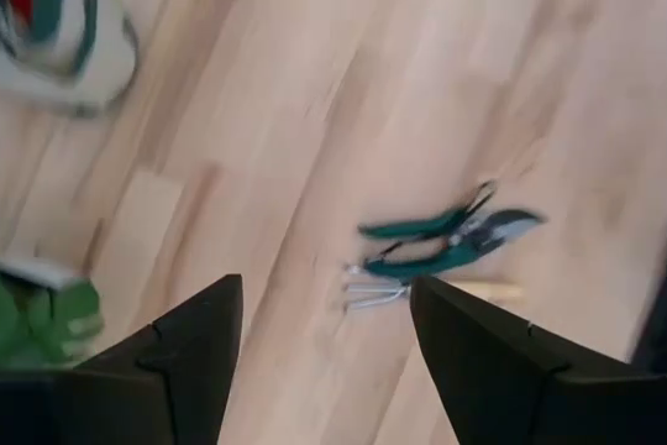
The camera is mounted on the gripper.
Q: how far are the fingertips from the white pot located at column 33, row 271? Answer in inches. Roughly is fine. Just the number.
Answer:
10
